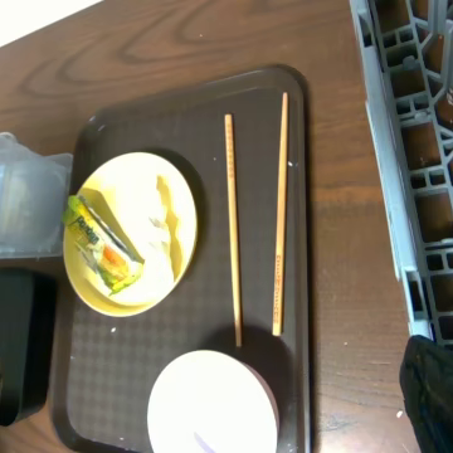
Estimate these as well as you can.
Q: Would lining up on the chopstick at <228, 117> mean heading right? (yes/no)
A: Yes
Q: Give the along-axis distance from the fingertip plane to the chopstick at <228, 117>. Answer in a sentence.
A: Depth-wise, along the approach, the chopstick at <228, 117> lies in front of the fingers by 14.8 in.
